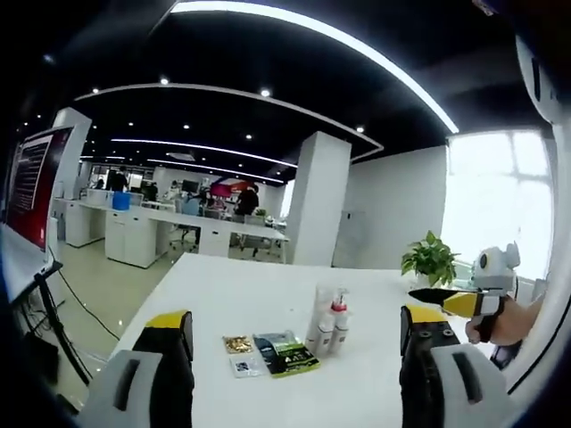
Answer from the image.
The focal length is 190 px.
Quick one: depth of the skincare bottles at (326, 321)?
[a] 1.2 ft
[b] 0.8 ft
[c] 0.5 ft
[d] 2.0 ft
a
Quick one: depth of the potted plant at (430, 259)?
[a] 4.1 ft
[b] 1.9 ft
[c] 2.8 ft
c
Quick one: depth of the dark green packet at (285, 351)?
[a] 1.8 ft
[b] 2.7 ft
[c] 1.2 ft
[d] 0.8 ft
c
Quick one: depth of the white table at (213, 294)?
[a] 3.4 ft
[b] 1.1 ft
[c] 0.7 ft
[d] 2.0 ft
d
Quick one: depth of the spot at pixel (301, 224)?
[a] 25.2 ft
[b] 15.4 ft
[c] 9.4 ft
c
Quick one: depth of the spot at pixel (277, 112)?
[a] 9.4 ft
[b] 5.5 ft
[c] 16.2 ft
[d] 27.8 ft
a
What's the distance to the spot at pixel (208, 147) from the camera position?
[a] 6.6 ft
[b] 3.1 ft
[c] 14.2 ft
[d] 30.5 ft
c
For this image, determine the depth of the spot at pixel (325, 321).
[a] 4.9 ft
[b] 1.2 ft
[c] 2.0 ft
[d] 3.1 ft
b
